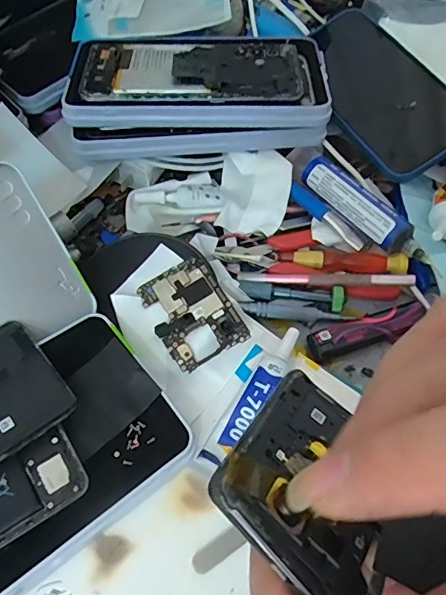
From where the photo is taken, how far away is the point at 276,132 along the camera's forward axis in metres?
0.343

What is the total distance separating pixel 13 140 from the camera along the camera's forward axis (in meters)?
0.336

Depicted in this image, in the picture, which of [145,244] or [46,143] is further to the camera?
[46,143]

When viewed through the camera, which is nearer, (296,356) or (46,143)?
(296,356)

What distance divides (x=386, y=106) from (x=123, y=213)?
254mm

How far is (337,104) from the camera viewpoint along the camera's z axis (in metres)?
0.462

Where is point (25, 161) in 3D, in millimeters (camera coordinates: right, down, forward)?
(-141, -98, 338)

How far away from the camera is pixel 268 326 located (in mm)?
308

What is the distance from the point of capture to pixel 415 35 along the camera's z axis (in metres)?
0.400

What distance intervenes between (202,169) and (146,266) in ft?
0.331

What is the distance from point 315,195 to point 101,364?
0.649ft

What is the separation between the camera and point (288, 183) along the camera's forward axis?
35.0cm

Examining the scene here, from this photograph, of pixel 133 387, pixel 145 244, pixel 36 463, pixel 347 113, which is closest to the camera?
pixel 36 463

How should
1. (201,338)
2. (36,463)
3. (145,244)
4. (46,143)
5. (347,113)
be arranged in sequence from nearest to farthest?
(36,463) < (201,338) < (145,244) < (46,143) < (347,113)

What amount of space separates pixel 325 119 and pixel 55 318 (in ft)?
0.742

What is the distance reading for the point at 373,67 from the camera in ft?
1.377

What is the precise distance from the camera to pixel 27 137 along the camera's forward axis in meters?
0.340

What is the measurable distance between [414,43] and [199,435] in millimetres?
353

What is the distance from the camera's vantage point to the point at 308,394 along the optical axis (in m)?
0.184

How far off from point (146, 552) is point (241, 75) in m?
0.309

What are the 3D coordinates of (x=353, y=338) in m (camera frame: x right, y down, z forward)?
(0.082, 0.026, 0.297)

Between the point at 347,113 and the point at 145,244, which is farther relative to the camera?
the point at 347,113

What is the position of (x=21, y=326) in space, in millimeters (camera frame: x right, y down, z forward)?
(-115, 16, 270)
